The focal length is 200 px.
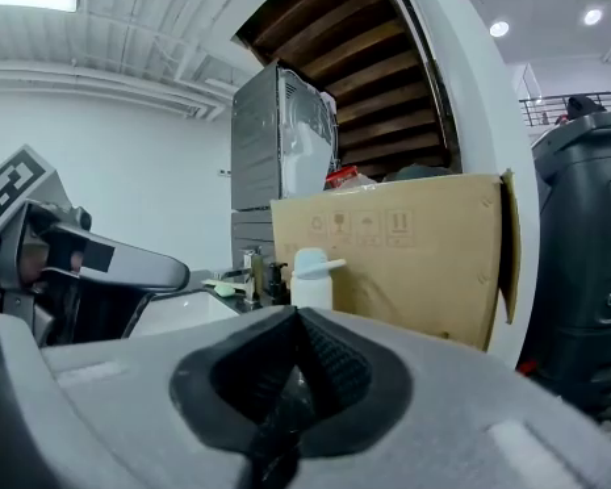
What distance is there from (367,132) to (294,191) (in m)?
1.578

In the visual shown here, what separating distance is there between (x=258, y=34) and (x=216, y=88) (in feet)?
2.863

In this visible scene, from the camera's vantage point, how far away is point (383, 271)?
382mm

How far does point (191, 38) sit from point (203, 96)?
2.443ft

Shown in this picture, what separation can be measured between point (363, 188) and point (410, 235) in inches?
4.85

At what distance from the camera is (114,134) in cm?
149.3

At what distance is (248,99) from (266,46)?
95.1 cm

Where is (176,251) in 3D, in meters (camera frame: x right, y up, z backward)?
(-1.637, -0.141, -2.274)

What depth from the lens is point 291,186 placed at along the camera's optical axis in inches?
37.13

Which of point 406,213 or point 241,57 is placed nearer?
point 406,213

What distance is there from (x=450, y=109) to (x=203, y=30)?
2497mm

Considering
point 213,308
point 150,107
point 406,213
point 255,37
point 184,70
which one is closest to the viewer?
point 406,213

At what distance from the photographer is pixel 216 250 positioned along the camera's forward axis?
8.794 feet

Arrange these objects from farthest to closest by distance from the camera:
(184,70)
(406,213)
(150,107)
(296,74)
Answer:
(150,107), (184,70), (296,74), (406,213)

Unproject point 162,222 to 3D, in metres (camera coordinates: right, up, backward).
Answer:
(-1.761, 0.212, -2.098)

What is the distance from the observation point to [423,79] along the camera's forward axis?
1202 mm

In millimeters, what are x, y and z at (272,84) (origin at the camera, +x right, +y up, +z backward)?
(-173, 870, -864)

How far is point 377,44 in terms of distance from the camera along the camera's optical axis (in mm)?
1030

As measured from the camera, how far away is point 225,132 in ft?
8.343

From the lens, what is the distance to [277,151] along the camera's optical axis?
909mm

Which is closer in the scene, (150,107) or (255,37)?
(255,37)

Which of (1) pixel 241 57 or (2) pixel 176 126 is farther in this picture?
(2) pixel 176 126

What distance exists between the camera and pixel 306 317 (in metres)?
0.105
